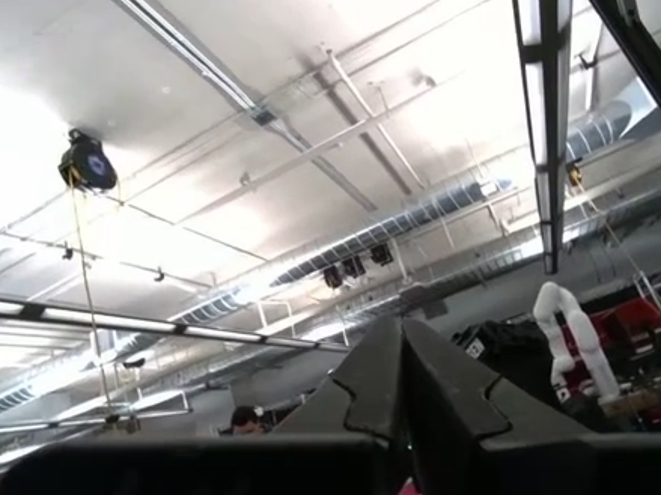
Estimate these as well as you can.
[request] In the actual world, the point at x=470, y=227 is how far from the point at x=136, y=393? Measure in metres.
[reply] Around 4.07 meters, point to point.
[request] In the actual world, the point at x=0, y=220 is how far from the point at x=634, y=155? Measure in metres.
[reply] Around 5.02 meters, point to point.
[request] In the actual world, the point at x=213, y=393 is how far from the point at x=479, y=29? Measure in metres.
[reply] Around 4.61 meters, point to point.
[request] What's the depth to the point at x=136, y=393? Measure in metres.
[reply] Depth: 5.50 meters.
[request] Please tell me the depth of the point at x=479, y=29 as seen from the camera. Measure in metres.
[reply] 2.72 meters or so.
[request] For this image, determine the depth of the point at x=213, y=393. Measure in metres.
[reply] About 5.58 meters.
[request] Please tell me the depth of the point at x=634, y=155 as seen from the camera. Measure in metres.
[reply] I'd estimate 4.27 meters.
